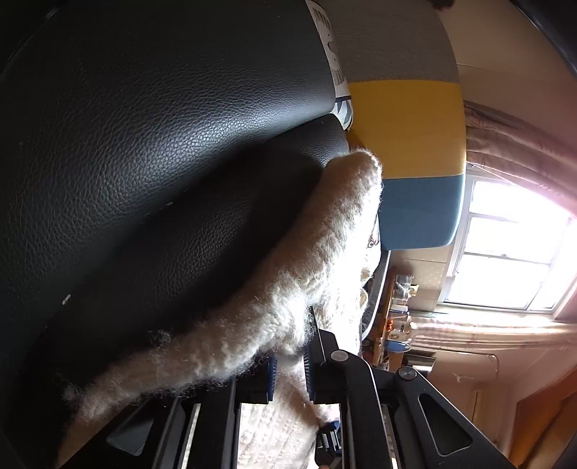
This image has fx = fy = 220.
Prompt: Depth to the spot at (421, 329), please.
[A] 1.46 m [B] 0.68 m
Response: A

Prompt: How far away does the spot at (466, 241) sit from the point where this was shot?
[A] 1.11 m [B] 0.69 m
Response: A

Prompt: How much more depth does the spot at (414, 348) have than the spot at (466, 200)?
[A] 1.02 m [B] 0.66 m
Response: A

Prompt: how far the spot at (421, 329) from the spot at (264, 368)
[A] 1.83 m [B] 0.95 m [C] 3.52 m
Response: A

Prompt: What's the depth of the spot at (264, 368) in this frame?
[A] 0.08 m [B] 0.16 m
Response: A

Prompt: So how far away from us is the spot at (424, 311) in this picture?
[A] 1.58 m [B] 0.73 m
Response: A

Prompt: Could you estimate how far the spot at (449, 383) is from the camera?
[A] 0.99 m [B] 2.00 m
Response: B

